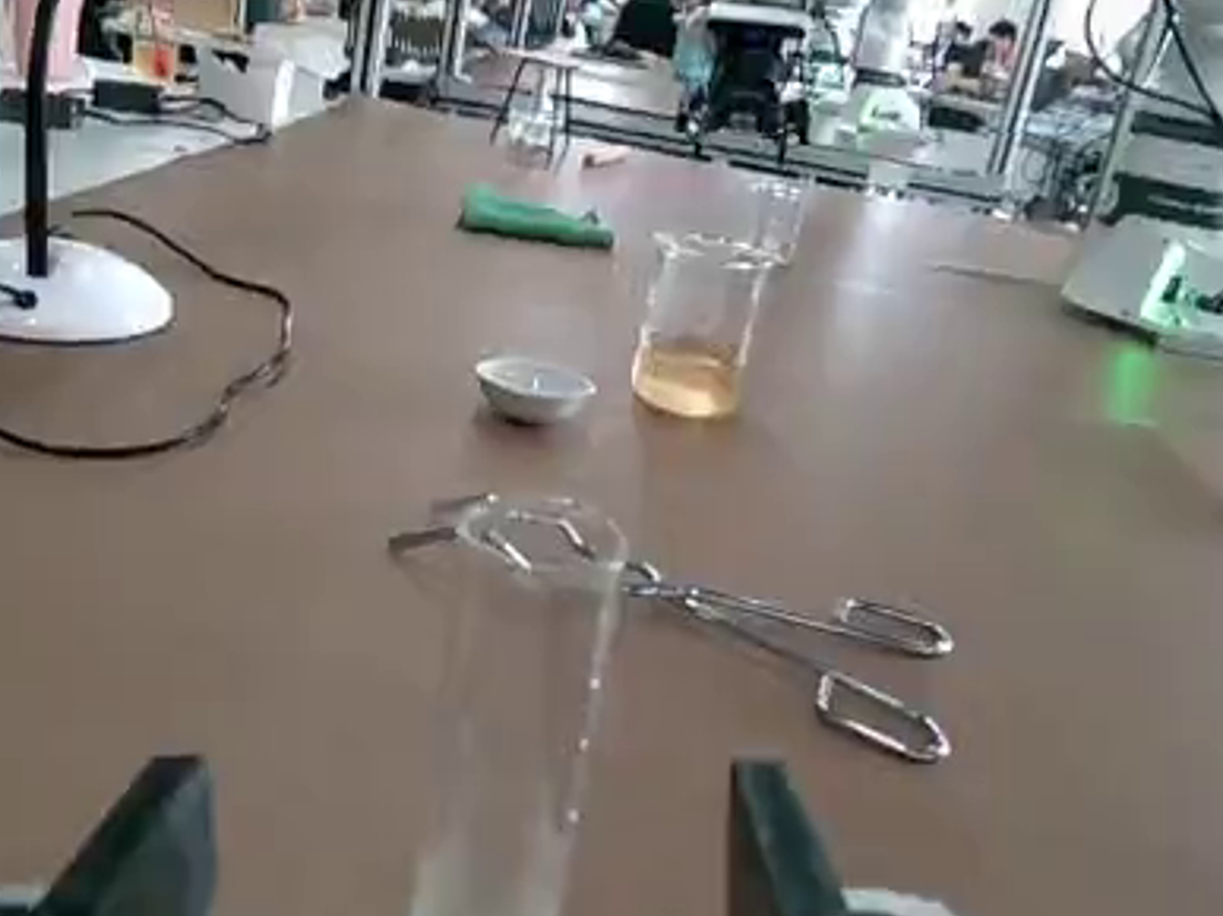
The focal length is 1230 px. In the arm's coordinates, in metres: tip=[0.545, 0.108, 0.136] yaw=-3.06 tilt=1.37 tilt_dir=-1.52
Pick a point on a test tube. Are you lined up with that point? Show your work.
Test tube: at (500, 863)
Going straight down, the gripper lands at: (474, 800)
Error right in the picture ≈ 0.003 m
Error up in the picture ≈ -0.022 m
Picture right, in the arm's axes = (cos(yaw), sin(yaw)) = (cos(-3.06), sin(-3.06)) = (-0.997, -0.082)
Picture up, in the arm's axes = (-sin(yaw), cos(yaw)) = (0.082, -0.997)
Move = error right * picture right + error up * picture up = 0.003 * (-0.997, -0.082) + (-0.022) * (0.082, -0.997) = (-0.005, 0.022) m
Target = tip + move = (0.545, 0.108) + (-0.005, 0.022) = (0.540, 0.130) m
Distance to move = sqrt((-0.005)^2 + 0.022^2) = 0.023 m
Lined up (within 0.02 m)? 0.023 >= 0.02, so no
